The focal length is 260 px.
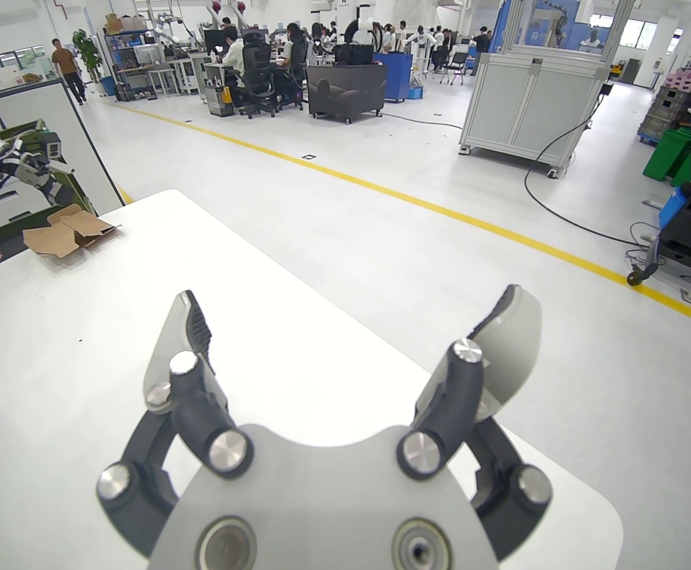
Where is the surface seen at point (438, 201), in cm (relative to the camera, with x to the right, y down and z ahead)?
(73.3, -52.3, 190.9)

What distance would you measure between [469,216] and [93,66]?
18.311 ft

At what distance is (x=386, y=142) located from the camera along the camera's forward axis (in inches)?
109.77

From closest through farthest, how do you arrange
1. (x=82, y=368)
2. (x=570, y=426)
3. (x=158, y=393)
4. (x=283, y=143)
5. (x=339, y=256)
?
1. (x=158, y=393)
2. (x=82, y=368)
3. (x=570, y=426)
4. (x=339, y=256)
5. (x=283, y=143)

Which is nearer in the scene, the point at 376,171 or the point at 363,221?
the point at 363,221

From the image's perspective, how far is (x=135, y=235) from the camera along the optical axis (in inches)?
20.49

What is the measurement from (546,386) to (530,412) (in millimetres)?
136

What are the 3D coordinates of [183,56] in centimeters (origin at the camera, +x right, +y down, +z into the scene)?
(-226.6, -306.7, 344.7)

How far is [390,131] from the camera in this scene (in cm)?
301.4

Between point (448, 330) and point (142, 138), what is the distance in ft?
12.130

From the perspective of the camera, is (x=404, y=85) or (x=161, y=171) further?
(x=404, y=85)

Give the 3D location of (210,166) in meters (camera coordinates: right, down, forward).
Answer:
(-1.164, -0.930, 2.253)

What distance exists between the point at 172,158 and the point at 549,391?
3.181 metres

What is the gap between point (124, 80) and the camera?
3424 millimetres

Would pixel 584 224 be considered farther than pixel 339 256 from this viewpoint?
Yes

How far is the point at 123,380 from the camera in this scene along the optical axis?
1.024ft

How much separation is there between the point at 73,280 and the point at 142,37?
15.880ft

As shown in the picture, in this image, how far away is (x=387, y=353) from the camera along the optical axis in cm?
33.9

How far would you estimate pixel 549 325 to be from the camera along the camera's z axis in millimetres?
1096

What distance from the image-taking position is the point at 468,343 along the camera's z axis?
0.256 feet

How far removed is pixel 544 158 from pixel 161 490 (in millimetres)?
2861

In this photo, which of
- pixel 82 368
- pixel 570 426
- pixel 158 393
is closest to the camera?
pixel 158 393

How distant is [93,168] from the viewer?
109.5 cm
